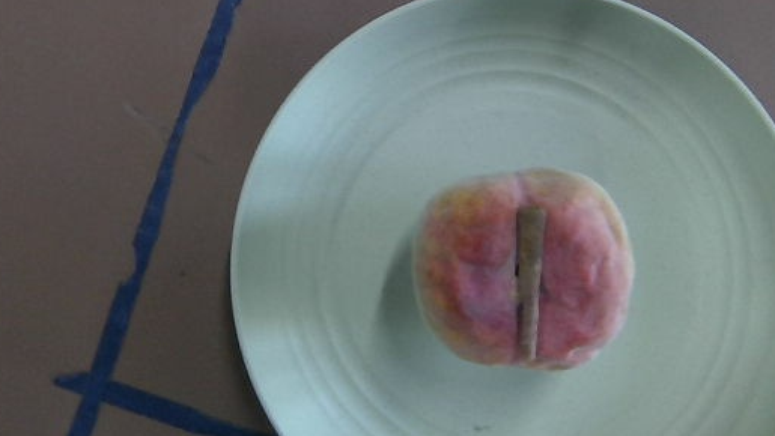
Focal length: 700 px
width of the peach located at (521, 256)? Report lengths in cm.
7.3 cm
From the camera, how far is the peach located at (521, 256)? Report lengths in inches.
9.0 in
